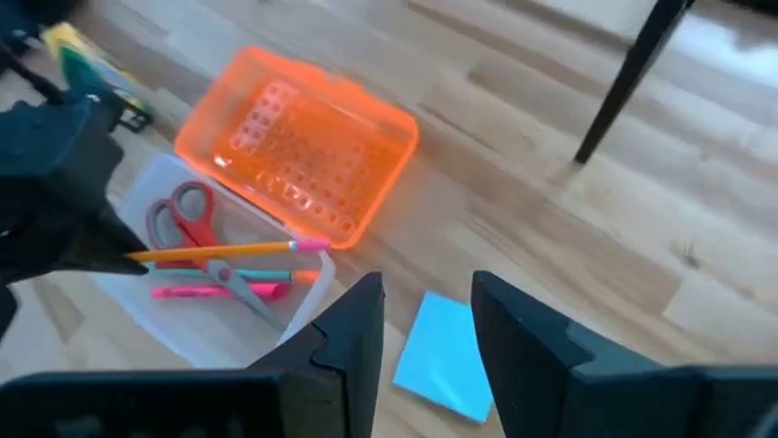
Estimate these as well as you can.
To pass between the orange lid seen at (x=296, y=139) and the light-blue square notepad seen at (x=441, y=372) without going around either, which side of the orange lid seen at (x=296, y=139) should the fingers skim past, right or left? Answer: right
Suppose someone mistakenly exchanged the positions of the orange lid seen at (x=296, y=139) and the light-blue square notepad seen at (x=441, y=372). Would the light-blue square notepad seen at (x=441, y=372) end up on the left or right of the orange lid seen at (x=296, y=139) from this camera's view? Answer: left
